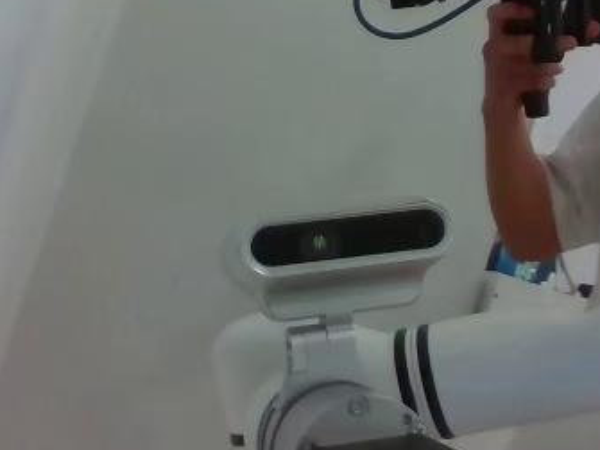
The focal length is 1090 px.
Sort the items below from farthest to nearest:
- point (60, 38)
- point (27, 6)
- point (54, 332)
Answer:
point (54, 332), point (60, 38), point (27, 6)

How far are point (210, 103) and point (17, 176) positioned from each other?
40.1cm

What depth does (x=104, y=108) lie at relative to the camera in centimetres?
169.1

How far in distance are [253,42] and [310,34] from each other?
9.3cm

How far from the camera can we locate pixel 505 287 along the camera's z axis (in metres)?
1.739

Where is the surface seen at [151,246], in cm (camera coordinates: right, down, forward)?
(-23.0, 3.3, 168.8)

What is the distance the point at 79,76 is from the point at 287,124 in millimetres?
342

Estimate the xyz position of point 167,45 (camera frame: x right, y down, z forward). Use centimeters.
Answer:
(-20.9, -28.3, 170.4)

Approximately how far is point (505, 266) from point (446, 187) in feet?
0.505

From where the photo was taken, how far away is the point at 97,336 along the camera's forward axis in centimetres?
167.1

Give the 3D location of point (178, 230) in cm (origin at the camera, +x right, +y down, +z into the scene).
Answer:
(-18.9, 0.9, 169.3)

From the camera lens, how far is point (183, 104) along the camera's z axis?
1.703 meters

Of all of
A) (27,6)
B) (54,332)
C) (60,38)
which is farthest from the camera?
(54,332)

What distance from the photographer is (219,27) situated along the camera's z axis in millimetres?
1713

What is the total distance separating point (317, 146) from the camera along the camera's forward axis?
172.3cm

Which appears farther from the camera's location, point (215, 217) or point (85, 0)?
point (215, 217)

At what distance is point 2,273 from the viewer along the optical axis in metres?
1.492

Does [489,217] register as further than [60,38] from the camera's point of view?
Yes

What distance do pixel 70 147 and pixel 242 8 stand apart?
351 millimetres

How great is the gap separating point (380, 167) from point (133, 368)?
495 millimetres

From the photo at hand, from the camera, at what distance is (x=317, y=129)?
1.724 metres

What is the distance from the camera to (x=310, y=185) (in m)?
1.720

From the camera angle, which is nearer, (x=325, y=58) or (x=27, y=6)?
(x=27, y=6)
